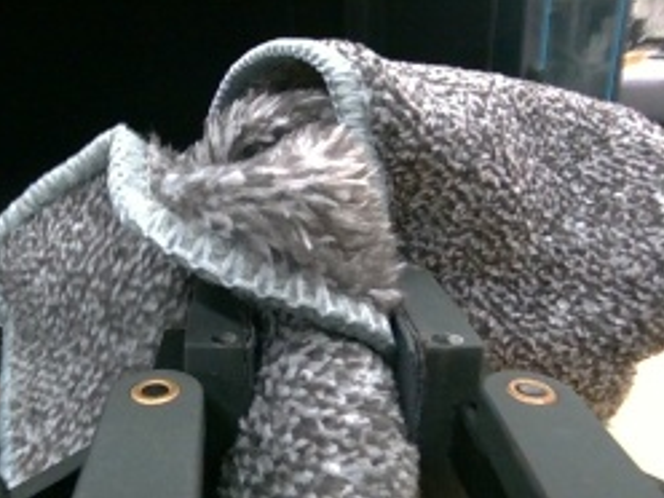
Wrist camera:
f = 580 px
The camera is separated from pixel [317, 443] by 71 mm.
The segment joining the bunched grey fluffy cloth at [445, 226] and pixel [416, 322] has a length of 25 mm.
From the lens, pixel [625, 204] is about 114 mm away.
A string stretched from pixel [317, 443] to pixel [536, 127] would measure 74 mm.
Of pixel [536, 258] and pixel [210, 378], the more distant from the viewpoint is pixel [536, 258].
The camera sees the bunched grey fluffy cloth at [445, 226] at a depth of 102 mm.
